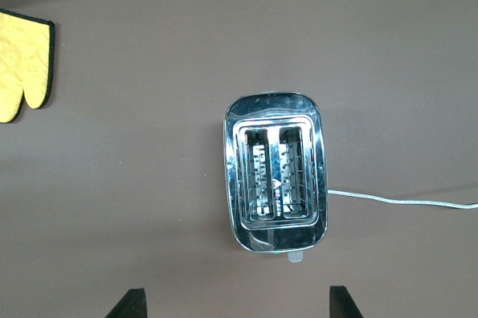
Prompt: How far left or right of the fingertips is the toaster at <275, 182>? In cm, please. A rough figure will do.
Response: right 4 cm

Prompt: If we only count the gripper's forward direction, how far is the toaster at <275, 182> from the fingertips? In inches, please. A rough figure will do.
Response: about 13 in

